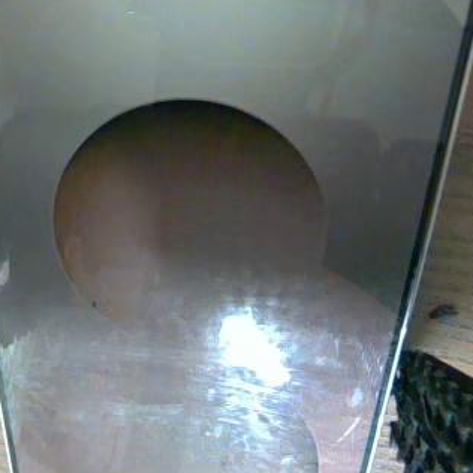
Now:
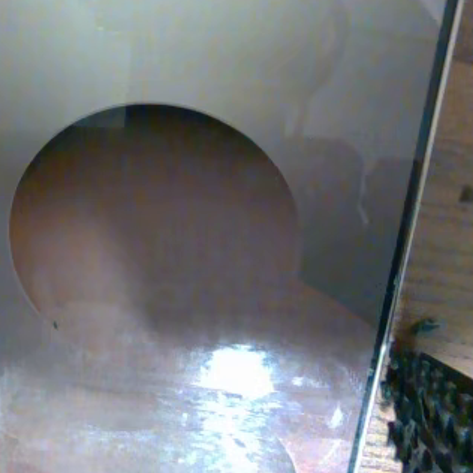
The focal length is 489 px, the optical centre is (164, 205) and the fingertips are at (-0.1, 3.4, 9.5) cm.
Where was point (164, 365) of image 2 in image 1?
[194, 343]
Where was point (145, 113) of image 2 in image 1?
[184, 105]
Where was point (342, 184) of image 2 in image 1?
[366, 175]
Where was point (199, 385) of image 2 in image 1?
[226, 363]
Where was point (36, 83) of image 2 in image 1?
[81, 77]
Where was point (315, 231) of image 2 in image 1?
[339, 219]
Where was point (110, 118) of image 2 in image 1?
[150, 111]
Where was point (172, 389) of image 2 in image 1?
[201, 367]
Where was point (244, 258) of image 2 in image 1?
[272, 243]
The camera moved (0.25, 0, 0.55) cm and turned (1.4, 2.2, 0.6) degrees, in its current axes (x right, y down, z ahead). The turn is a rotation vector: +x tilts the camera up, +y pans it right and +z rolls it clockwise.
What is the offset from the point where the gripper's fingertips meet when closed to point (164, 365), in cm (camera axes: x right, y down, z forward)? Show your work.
Match in image 1: (194, 343)
Lens distortion: small
Without the rotation = (194, 343) rotated by (-1.4, -2.2, -0.6) degrees = (177, 356)
Shift in x = 177 - 164 = 13 px
Pixels from centre = 177 - 164 = 13 px
Depth = (focal length * move right - pixels from centre * move ahead) / shift = (489 * 0.25 - 13 * 0.55) / 13 = (122.25 - 7.15) / 13 = 115.1 / 13 = 8.9 cm
Right of the camera = (x - centre x) * depth / focal length = (164 - 164) * 8.9 / 489 = 0.0 cm
Down from the camera = (y - centre y) * depth / focal length = (365 - 205) * 8.9 / 489 = 2.9 cm
From the fingertips = (right, down, depth) - fingertips = (0.0, 2.9, 8.9) - (-0.1, 3.4, 9.5) = (0.1, -0.5, -0.6) cm
Between the fingers? yes
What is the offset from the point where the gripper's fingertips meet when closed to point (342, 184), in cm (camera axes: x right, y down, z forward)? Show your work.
Match in image 1: (366, 175)
Lens distortion: small
Without the rotation = (366, 175) rotated by (-1.4, -2.2, -0.6) degrees = (344, 185)
Shift in x = 344 - 342 = 2 px, too small to triangulate
Depth by eye ≈ 8.1 cm
Right of the camera = (x - centre x) * depth / focal length = (342 - 164) * 8.1 / 489 = 2.9 cm
Down from the camera = (y - centre y) * depth / focal length = (184 - 205) * 8.1 / 489 = -0.3 cm
From the fingertips = (right, down, depth) - fingertips = (2.9, -0.3, 8.1) - (-0.1, 3.4, 9.5) = (3.0, -3.7, -1.4) cm
Between the fingers? no
